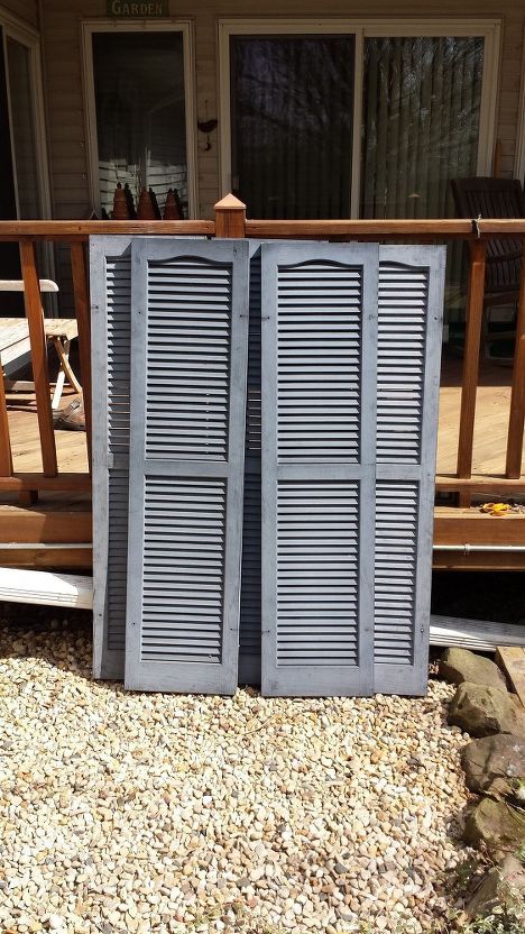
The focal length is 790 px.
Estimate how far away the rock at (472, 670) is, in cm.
290.0
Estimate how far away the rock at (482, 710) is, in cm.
260.9
